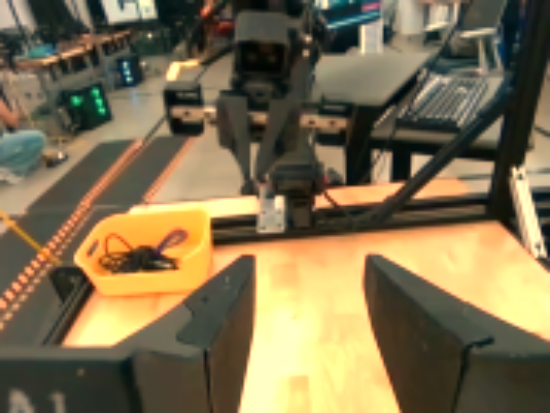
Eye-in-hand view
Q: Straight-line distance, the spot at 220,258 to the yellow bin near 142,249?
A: 5.2 inches
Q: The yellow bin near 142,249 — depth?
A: 23.8 inches
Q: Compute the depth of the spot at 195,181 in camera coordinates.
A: 114.7 inches
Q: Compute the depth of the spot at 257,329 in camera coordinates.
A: 20.2 inches
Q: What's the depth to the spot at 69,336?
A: 21.1 inches
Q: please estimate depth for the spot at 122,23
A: 206.2 inches
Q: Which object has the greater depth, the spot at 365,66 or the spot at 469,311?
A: the spot at 365,66
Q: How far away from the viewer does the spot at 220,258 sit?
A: 25.9 inches
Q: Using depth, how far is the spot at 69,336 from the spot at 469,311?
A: 23.6 inches
